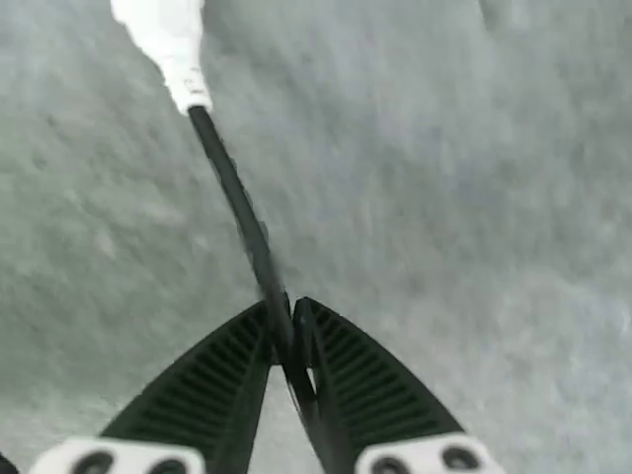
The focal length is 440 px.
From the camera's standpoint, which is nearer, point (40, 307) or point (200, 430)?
point (200, 430)

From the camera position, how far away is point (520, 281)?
0.632 ft

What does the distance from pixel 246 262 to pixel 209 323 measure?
3.5 cm

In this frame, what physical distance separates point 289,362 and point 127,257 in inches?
3.80

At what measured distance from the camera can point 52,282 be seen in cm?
18.1

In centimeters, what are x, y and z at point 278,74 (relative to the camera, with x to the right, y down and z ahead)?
(-1.6, -5.6, 15.3)

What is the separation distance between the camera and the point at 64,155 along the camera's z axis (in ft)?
0.527

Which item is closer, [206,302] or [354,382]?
[354,382]

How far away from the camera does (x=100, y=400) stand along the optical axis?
20.8cm

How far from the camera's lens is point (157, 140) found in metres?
0.160

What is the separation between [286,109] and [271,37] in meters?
0.024

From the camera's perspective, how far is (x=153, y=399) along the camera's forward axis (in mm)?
86

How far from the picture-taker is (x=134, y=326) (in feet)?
0.632

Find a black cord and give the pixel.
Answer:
[232,188]

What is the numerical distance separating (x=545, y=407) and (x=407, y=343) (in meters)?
0.084

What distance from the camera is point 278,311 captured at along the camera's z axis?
0.377ft

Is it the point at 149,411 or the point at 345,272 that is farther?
the point at 345,272

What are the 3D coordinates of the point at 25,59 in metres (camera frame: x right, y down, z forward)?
(-0.100, -0.059, 0.147)
